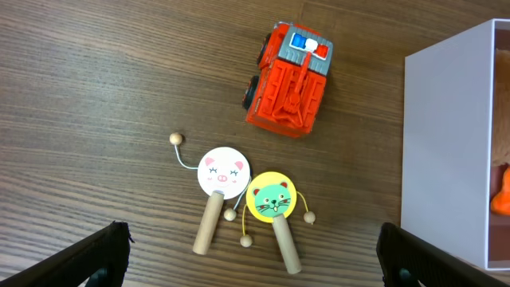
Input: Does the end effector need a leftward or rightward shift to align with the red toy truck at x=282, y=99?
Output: right
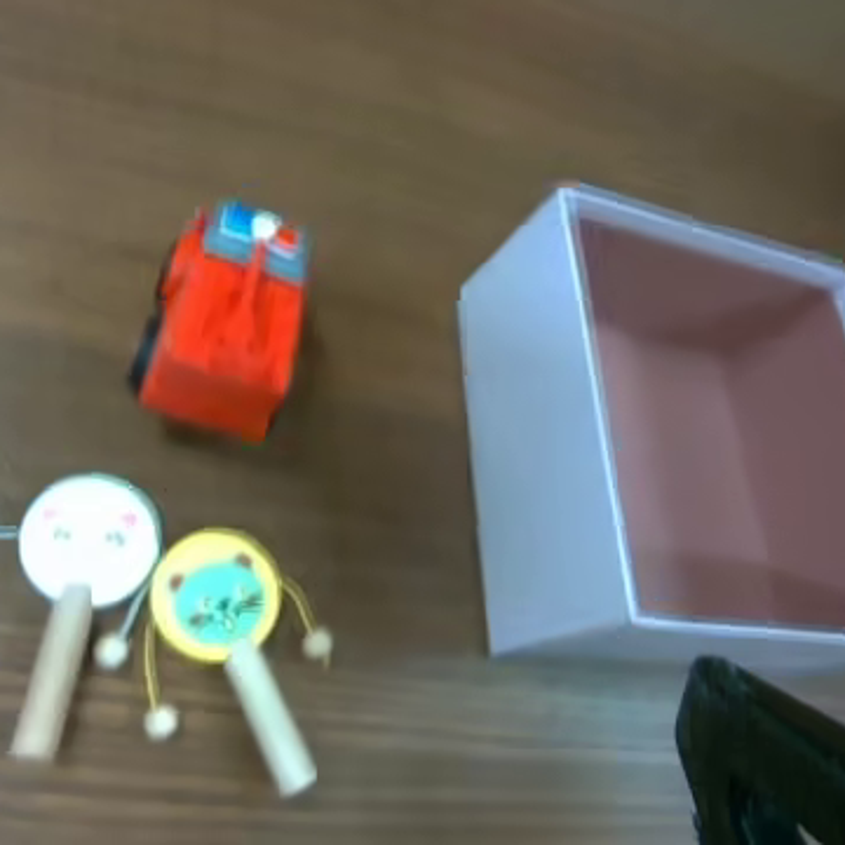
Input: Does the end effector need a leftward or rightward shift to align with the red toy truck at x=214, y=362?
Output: left
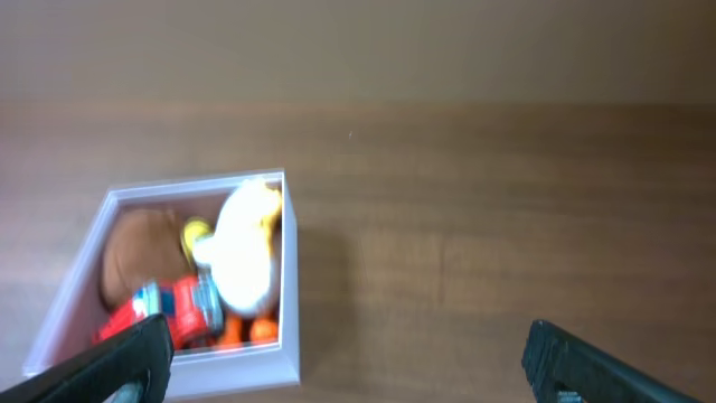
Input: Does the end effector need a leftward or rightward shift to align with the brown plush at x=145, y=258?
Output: left
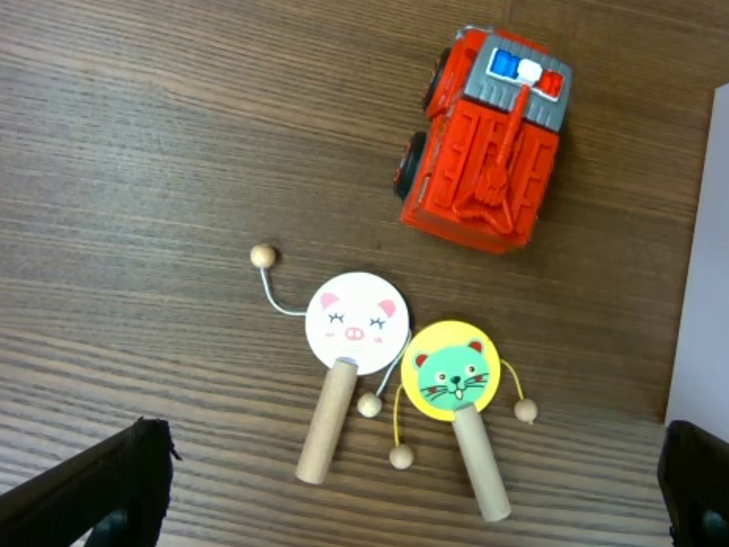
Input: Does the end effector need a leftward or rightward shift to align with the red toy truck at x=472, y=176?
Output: right
